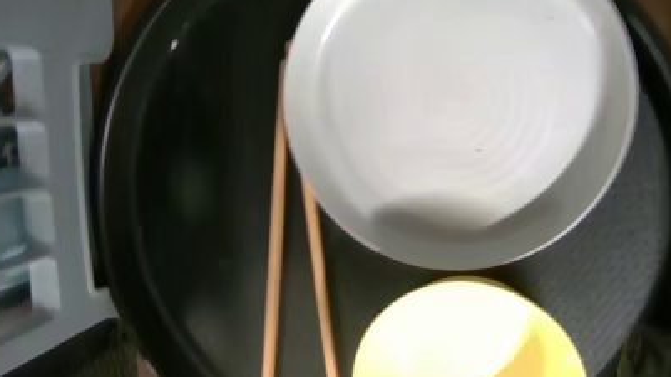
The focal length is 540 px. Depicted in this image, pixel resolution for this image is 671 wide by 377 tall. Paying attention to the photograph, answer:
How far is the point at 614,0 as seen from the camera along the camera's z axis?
0.856 feet

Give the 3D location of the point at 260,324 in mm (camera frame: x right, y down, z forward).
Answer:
(-48, 88, 366)

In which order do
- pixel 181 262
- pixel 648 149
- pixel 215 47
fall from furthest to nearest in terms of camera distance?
1. pixel 181 262
2. pixel 215 47
3. pixel 648 149

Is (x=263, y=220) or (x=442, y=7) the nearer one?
(x=442, y=7)

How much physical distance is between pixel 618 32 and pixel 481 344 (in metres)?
0.191

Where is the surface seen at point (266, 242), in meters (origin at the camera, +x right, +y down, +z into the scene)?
(-0.043, 0.034, 0.354)

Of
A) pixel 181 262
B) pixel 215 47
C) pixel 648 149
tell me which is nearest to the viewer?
pixel 648 149

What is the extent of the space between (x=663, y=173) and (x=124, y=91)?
0.320 m

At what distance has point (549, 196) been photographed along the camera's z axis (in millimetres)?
295

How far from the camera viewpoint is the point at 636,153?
0.920 ft

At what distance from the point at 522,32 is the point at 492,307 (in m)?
0.157

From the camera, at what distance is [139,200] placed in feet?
1.227

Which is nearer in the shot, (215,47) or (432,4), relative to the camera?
(432,4)

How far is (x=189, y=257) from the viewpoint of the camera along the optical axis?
1.220 ft

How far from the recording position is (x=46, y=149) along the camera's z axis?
31.8 centimetres

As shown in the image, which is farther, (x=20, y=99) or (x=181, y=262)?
(x=181, y=262)

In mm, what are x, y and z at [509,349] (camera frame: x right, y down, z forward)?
(103, 94, 318)

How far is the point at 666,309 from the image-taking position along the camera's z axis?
28.5 cm

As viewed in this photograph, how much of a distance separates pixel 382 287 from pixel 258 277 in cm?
8.2

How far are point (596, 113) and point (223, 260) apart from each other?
245 millimetres

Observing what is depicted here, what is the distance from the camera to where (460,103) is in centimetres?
30.2

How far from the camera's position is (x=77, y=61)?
33.5 centimetres

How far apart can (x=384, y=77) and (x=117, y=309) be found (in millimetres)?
232
